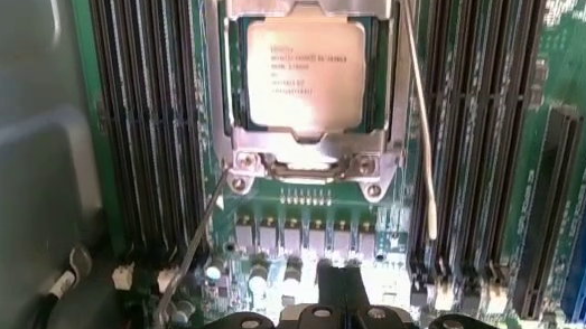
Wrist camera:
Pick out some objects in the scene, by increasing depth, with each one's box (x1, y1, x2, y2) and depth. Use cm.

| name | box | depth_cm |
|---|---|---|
| black expansion slot | [512, 105, 584, 319] | 15.5 |
| metal CPU socket | [247, 8, 365, 135] | 15.8 |

